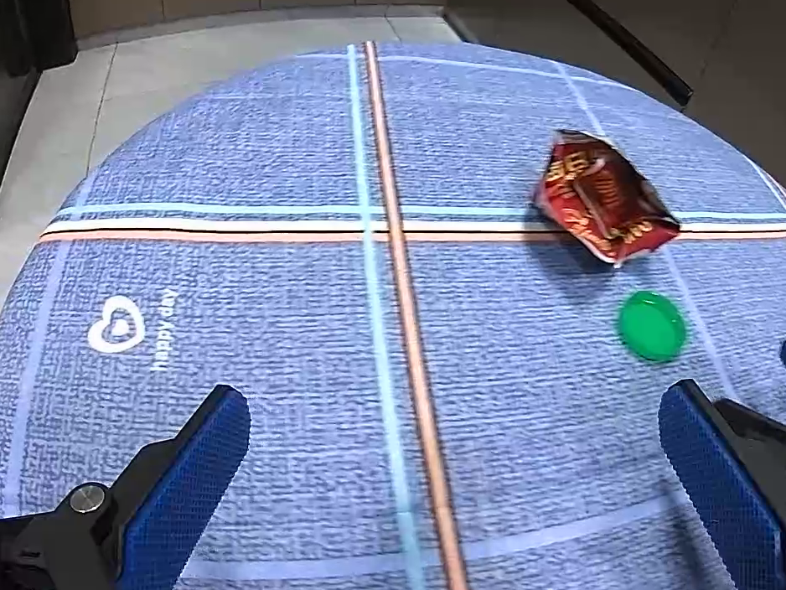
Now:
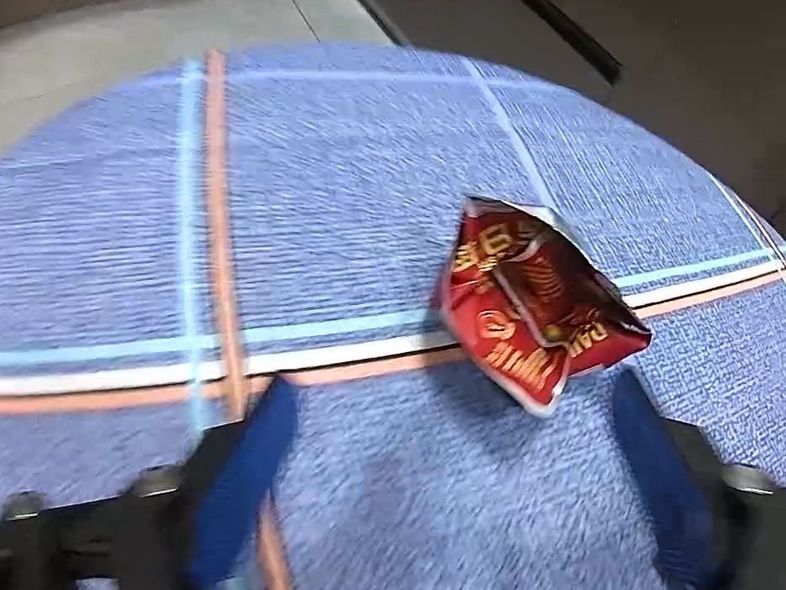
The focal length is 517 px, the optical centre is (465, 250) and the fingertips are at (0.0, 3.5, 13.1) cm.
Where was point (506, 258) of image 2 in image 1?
[582, 173]
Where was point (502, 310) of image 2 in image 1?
[579, 209]
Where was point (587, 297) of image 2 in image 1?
[640, 210]
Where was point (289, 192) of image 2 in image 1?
[430, 131]
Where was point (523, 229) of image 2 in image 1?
[594, 155]
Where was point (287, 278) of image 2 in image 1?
[431, 180]
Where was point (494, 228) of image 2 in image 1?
[575, 155]
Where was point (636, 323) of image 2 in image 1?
[673, 219]
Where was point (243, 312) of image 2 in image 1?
[401, 195]
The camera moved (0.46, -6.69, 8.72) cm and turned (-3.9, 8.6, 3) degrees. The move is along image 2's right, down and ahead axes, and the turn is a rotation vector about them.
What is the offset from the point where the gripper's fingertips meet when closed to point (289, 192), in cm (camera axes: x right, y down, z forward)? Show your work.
Same point in image 1: (430, 131)
Lens distortion: small
With the camera's turn undone = (430, 131) rotated by (3.9, -8.6, -3) degrees = (342, 94)
Shift in y = 94 - 192 = -98 px
Pixels from centre = 94 - 250 = -156 px
Depth = (focal length * move down - pixels from centre * move ahead) / shift = (517 * (-6.69) - (-156) * 8.72) / (-98) = (-3458.73 - (-1360.32)) / (-98) = -2098.41 / (-98) = 21.4 cm
Right of the camera ~ -7.6 cm
Down from the camera ~ -2.5 cm
Offset = (right, down, depth) - fingertips = (-7.6, -2.5, 21.4) - (0.0, 3.5, 13.1) = (-7.6, -6.0, 8.3) cm
Between the fingers? no
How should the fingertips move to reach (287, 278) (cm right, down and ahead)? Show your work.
Same point in image 1: (431, 180)
Lens distortion: small
With the camera's turn undone = (431, 180) rotated by (3.9, -8.6, -3) degrees = (346, 146)
Shift in y = 146 - 278 = -132 px
Pixels from centre = 146 - 250 = -104 px
Depth = (focal length * move down - pixels from centre * move ahead) / shift = (517 * (-6.69) - (-104) * 8.72) / (-132) = (-3458.73 - (-906.88)) / (-132) = -2551.85 / (-132) = 19.3 cm
Right of the camera ~ -6.9 cm
Down from the camera ~ 1.1 cm
Offset = (right, down, depth) - fingertips = (-6.9, 1.1, 19.3) - (0.0, 3.5, 13.1) = (-6.9, -2.4, 6.2) cm
Between the fingers? no
